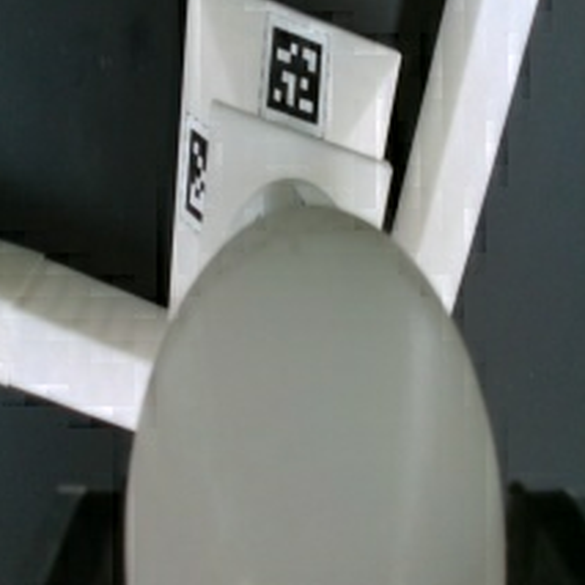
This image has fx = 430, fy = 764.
i need the depth for the spot at pixel (x=48, y=94)
A. 94 mm B. 178 mm C. 50 mm

B

Tell me the distance from the camera to the spot at pixel (x=265, y=295).
A. 73 mm B. 25 mm C. 43 mm D. 125 mm

A

Is the camera closer to the spot at pixel (x=429, y=427) than to the spot at pixel (x=67, y=416)?
A. No B. Yes

B

